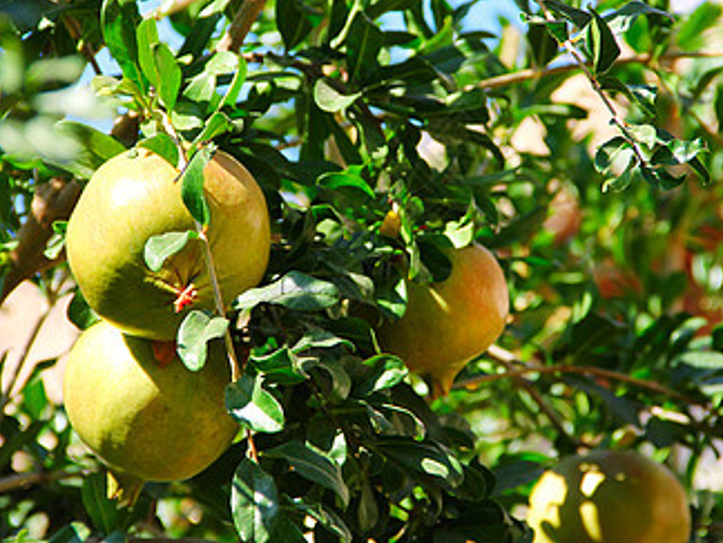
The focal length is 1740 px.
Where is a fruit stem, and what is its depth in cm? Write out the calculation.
Location: (226, 336)
Edges: (197, 222), (255, 461)
Span in pixels = √((255 − 197)² + (461 − 222)²) = 246 px
Physical span ≈ 9.4 cm
Depth = focal length × physical span ÷ span in pixels = 1740 × 9.4 ÷ 246 = 66.5 cm
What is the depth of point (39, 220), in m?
0.81
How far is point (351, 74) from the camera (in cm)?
81.5
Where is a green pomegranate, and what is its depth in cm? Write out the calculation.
Location: (161, 211)
Edges: (70, 264), (268, 217)
Span in pixels = √((268 − 70)² + (264 − 217)²) = 204 px
Physical span ≈ 7.9 cm
Depth = focal length × physical span ÷ span in pixels = 1740 × 7.9 ÷ 204 = 67.4 cm
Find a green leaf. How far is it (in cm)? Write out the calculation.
Location: (293, 293)
Edges: (237, 298), (338, 291)
Span in pixels = √((338 − 237)² + (298 − 291)²) = 101 px
Physical span ≈ 3.9 cm
Depth = focal length × physical span ÷ span in pixels = 1740 × 3.9 ÷ 101 = 67.2 cm
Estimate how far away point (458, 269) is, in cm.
79.3
